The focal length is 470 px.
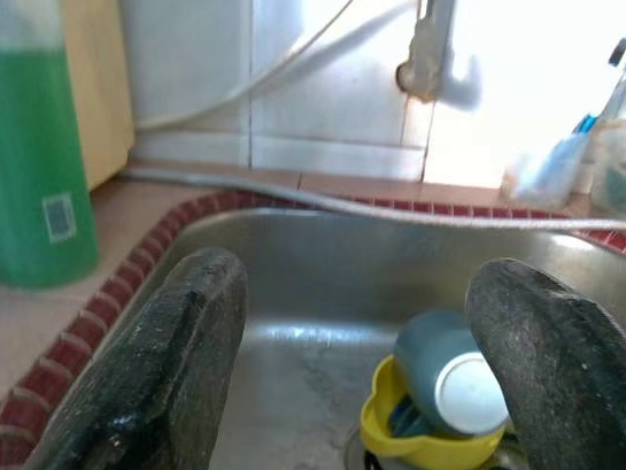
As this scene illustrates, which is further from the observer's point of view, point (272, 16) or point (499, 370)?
point (272, 16)

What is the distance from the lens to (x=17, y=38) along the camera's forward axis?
0.749ft

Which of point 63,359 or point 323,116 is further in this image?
point 323,116

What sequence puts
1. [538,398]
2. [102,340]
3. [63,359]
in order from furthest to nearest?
[102,340] > [63,359] > [538,398]

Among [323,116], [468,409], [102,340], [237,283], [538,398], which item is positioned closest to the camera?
[538,398]

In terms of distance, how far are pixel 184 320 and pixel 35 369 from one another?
19.5cm

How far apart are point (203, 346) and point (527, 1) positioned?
48.4 centimetres

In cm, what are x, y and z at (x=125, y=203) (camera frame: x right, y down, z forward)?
(-15.8, -2.6, 39.6)

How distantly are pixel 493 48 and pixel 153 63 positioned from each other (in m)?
0.338

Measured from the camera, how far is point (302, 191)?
461mm

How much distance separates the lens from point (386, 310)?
0.476 metres

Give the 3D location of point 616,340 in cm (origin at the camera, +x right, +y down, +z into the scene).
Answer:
(4.4, 1.5, 6.5)

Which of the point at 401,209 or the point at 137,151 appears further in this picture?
the point at 137,151

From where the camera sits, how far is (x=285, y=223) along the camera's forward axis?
0.440 meters

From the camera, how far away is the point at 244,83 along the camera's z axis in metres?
0.462

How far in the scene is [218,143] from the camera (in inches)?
19.64

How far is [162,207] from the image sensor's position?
399mm

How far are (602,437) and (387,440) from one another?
0.295 meters

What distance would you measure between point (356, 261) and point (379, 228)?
0.041 m

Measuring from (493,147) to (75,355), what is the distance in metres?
0.433

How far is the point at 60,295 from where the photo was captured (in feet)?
0.903

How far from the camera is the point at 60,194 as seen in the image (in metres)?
0.267

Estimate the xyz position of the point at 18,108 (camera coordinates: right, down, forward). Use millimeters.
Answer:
(-149, -64, 238)
